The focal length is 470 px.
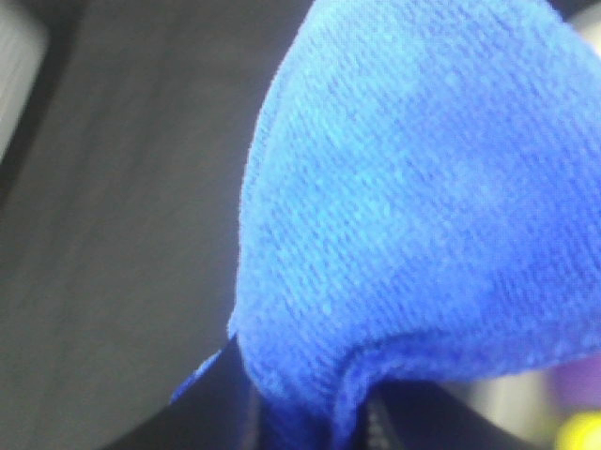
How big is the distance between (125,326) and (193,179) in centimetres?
17.3

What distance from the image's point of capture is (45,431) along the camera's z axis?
49.2 centimetres

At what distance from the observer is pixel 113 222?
1.767 feet

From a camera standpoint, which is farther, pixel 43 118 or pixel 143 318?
pixel 43 118

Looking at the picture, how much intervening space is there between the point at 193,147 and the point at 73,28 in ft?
0.88

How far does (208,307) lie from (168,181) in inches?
6.04

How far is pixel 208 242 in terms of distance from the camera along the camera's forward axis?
19.61 inches

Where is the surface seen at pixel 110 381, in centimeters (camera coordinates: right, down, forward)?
(-19.6, 17.8, 48.8)

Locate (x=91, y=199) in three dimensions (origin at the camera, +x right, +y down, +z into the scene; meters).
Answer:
(-0.245, -0.011, 0.555)

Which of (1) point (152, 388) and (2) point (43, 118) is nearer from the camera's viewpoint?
(1) point (152, 388)

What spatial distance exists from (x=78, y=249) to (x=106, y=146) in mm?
127

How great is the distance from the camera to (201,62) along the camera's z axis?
0.57 metres

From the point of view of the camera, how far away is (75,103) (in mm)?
599

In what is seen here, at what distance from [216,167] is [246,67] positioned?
125mm

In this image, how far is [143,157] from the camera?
55.2 cm

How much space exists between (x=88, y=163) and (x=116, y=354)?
0.753ft

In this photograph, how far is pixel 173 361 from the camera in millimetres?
476

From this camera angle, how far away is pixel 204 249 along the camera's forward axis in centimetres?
49.8

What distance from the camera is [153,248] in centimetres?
51.6

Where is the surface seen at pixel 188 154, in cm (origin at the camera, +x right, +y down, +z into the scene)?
(-12.9, -6.3, 53.8)

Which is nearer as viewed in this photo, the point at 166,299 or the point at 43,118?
the point at 166,299
